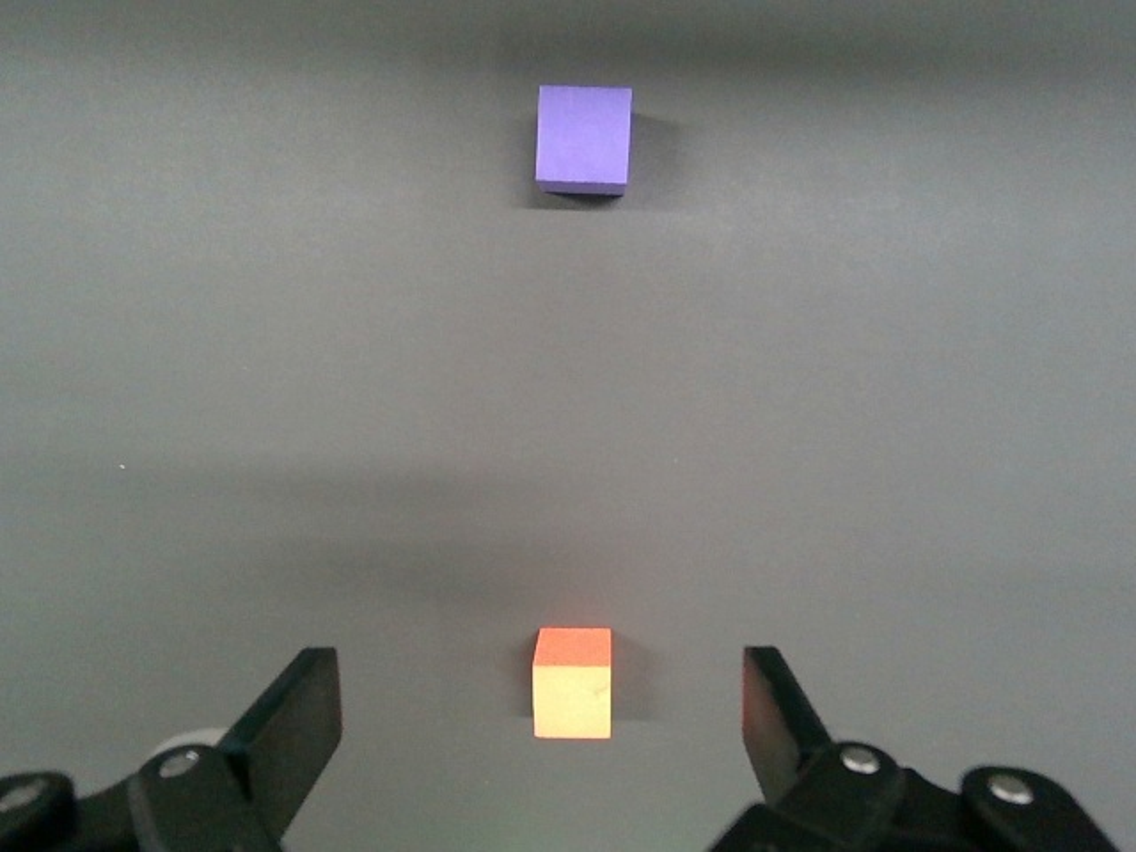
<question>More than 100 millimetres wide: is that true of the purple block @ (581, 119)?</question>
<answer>No</answer>
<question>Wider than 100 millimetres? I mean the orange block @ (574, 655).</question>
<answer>No</answer>
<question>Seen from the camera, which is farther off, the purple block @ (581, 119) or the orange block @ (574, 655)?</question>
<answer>The orange block is the farther one.</answer>
